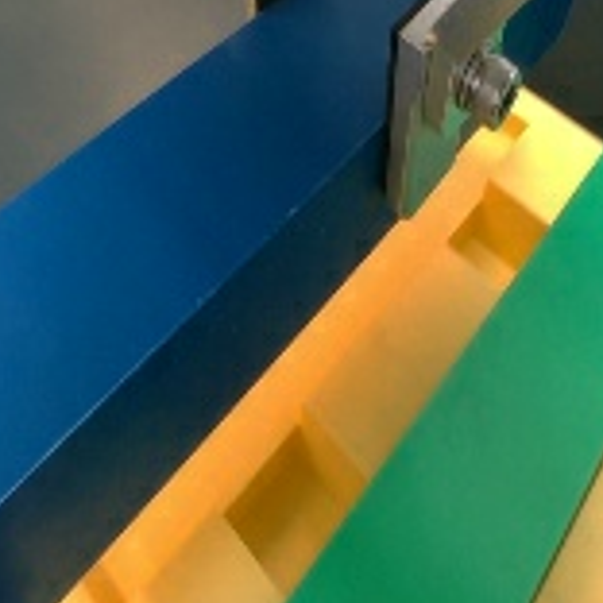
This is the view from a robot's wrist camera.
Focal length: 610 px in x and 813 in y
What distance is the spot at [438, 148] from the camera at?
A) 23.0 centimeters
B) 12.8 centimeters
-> B
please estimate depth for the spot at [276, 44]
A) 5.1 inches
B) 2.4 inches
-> A
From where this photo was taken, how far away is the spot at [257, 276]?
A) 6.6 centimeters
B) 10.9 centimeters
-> B
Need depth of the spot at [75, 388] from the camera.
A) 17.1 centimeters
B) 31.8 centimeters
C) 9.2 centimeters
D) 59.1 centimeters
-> C
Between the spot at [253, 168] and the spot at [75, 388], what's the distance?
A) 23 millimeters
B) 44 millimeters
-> B
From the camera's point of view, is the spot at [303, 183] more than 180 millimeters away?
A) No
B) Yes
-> A
